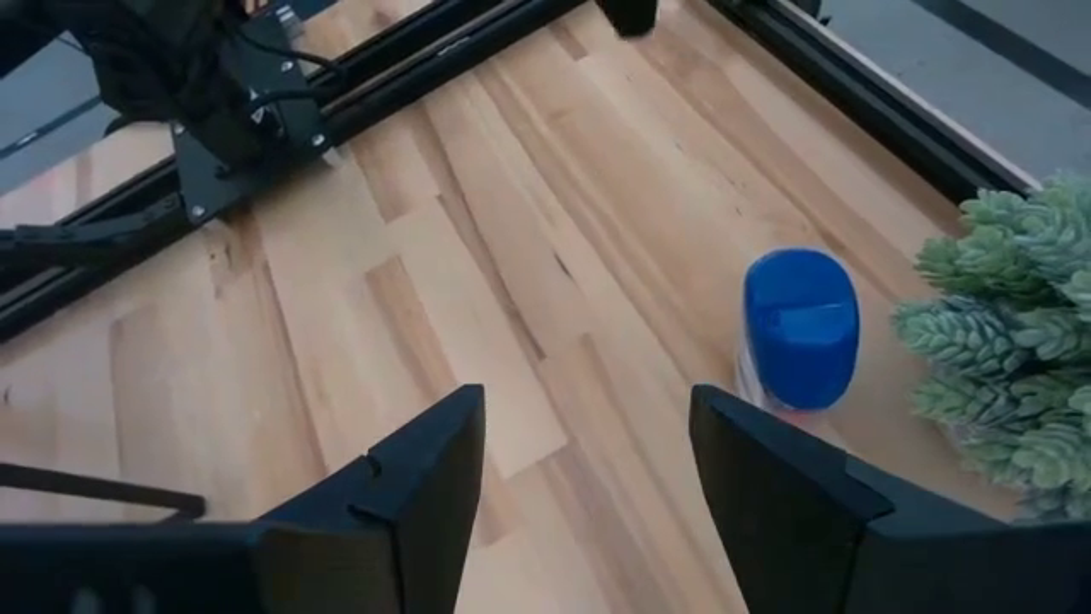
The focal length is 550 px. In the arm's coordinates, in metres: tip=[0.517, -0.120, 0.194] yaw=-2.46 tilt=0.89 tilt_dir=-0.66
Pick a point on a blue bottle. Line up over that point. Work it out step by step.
Blue bottle: at (798, 333)
Going straight down, the gripper lands at: (666, 530)
Gap right in the picture ≈ 0.061 m
Gap up in the picture ≈ 0.056 m
Picture right, in the arm's axes = (cos(yaw), sin(yaw)) = (cos(-2.46), sin(-2.46)) = (-0.777, -0.630)
Picture up, in the arm's axes = (-sin(yaw), cos(yaw)) = (0.630, -0.777)
Move = gap right × picture right + gap up × picture up = 0.061 × (-0.777, -0.630) + 0.056 × (0.630, -0.777) = (-0.012, -0.082) m
Target = tip + move = (0.517, -0.120) + (-0.012, -0.082) = (0.505, -0.202) m
Distance to move = √((-0.012)² + (-0.082)²) = 0.083 m
Lined up already (within 0.02 m)? 0.083 ≥ 0.02, so no
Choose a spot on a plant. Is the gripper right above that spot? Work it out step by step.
Plant: at (1006, 324)
Going straight down, the gripper lands at: (666, 530)
Gap right in the picture ≈ 0.125 m
Gap up in the picture ≈ 0.049 m
Picture right, in the arm's axes = (cos(yaw), sin(yaw)) = (cos(-2.46), sin(-2.46)) = (-0.777, -0.630)
Picture up, in the arm's axes = (-sin(yaw), cos(yaw)) = (0.630, -0.777)
Move = gap right × picture right + gap up × picture up = 0.125 × (-0.777, -0.630) + 0.049 × (0.630, -0.777) = (-0.066, -0.117) m
Target = tip + move = (0.517, -0.120) + (-0.066, -0.117) = (0.451, -0.237) m
Distance to move = √((-0.066)² + (-0.117)²) = 0.134 m
Lined up (within 0.02 m)? 0.134 ≥ 0.02, so no
